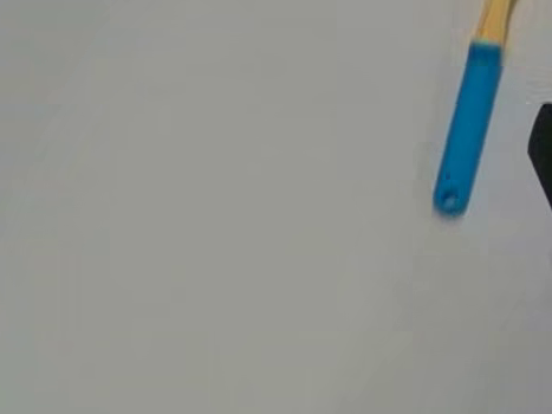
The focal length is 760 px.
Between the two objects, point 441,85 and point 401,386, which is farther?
point 441,85

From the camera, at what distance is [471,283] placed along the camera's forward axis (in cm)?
33.1

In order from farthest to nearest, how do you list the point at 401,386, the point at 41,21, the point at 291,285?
the point at 41,21 → the point at 291,285 → the point at 401,386

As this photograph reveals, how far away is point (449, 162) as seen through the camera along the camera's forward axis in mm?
341

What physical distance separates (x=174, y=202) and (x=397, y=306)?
0.12m

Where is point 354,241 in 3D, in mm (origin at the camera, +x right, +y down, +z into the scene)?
(34, 15, 348)

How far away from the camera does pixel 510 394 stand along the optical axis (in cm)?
31.4

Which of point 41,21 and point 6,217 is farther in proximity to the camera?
point 41,21

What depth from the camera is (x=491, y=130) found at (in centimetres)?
35.3

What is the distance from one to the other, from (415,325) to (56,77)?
0.769 ft

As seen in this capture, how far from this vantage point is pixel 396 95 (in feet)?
1.21

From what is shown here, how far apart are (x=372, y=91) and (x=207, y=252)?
0.11 m

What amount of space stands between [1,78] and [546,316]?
12.14 inches

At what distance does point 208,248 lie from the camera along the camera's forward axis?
36.1cm

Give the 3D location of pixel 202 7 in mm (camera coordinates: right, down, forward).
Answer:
(-41, -109, 411)

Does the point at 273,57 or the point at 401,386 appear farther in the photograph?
the point at 273,57

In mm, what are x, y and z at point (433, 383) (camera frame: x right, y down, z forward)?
(62, 71, 321)

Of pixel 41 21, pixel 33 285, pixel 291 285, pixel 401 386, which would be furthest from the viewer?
pixel 41 21

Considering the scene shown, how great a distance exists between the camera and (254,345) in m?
0.34

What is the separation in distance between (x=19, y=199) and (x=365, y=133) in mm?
182

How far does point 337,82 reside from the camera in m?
0.38

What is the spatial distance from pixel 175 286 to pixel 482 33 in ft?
0.61

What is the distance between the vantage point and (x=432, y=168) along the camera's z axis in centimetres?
35.3
